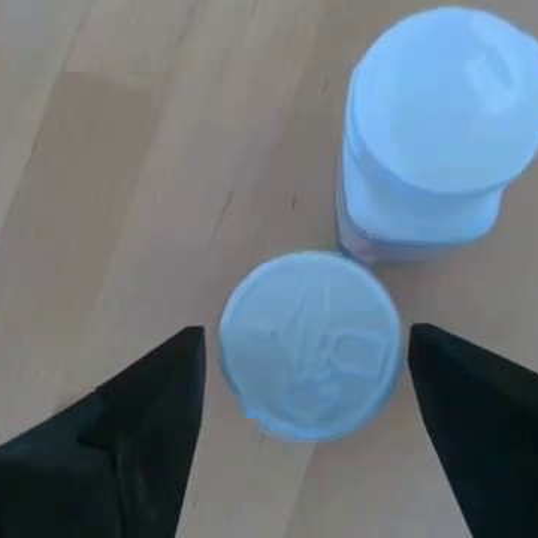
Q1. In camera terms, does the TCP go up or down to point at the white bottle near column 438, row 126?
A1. Up, toward the white bottle near column 438, row 126.

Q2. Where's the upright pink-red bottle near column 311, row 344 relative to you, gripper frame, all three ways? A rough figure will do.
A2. The upright pink-red bottle near column 311, row 344 is 2mm to the left, 8mm up and 11mm back.

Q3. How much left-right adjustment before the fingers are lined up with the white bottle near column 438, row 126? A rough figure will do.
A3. For the white bottle near column 438, row 126: 21mm to the right.

